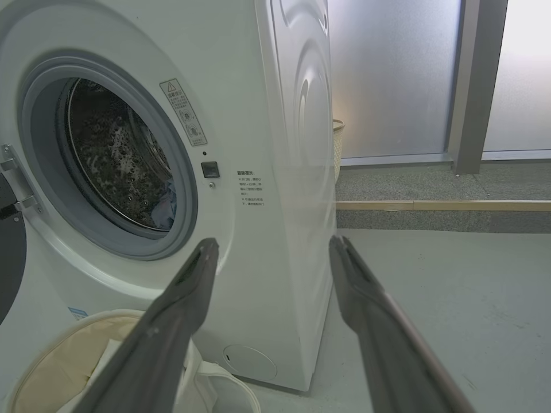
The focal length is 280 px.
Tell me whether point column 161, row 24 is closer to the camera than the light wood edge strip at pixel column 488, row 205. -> yes
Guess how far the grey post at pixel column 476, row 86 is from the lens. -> about 0.968m
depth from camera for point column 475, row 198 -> about 0.964m
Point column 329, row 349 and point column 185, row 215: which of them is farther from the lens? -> point column 329, row 349
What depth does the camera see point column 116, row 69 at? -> about 0.352m
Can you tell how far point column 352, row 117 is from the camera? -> about 1.230m
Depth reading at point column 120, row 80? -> about 0.354m
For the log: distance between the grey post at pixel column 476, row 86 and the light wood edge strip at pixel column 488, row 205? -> about 0.416m
